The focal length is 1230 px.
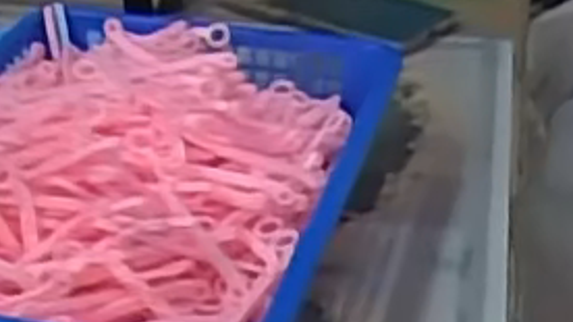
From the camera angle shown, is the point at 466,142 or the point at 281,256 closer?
the point at 281,256

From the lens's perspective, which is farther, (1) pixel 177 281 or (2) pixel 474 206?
(2) pixel 474 206

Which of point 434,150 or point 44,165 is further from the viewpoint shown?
point 434,150

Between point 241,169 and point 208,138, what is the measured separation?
0.02 meters

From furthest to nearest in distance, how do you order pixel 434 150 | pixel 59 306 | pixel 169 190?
pixel 434 150 → pixel 169 190 → pixel 59 306

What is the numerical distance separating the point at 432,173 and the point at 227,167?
158 millimetres

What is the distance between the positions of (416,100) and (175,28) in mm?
167

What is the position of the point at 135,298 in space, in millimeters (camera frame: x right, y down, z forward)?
(-61, 55, 497)

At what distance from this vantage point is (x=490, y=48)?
0.81 metres

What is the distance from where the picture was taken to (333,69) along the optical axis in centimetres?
66.2

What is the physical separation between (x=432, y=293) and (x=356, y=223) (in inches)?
2.47

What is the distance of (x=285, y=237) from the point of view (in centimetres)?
52.9

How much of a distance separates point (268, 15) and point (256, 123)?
0.926ft

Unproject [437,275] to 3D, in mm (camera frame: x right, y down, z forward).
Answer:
(71, 54, 579)

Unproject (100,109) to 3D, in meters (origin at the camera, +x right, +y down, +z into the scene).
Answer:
(-0.084, -0.023, 0.556)

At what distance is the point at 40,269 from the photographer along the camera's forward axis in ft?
1.61

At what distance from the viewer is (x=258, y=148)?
0.56 meters

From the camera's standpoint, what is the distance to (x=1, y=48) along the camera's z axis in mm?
674

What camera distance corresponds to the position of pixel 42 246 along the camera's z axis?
1.694ft

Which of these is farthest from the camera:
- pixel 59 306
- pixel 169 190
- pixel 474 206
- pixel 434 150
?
pixel 434 150

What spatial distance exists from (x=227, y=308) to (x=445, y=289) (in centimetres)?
11.8

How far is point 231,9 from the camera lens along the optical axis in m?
0.88

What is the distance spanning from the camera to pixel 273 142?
1.895ft
